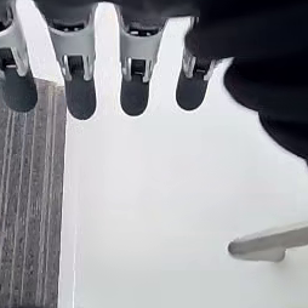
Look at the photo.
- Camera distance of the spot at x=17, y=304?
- 58.2 cm
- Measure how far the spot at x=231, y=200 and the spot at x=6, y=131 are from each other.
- 49.5 cm
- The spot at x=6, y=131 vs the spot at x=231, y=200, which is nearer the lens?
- the spot at x=231, y=200
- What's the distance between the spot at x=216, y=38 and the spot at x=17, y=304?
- 61.8 cm
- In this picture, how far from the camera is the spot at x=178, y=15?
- 6.6 cm
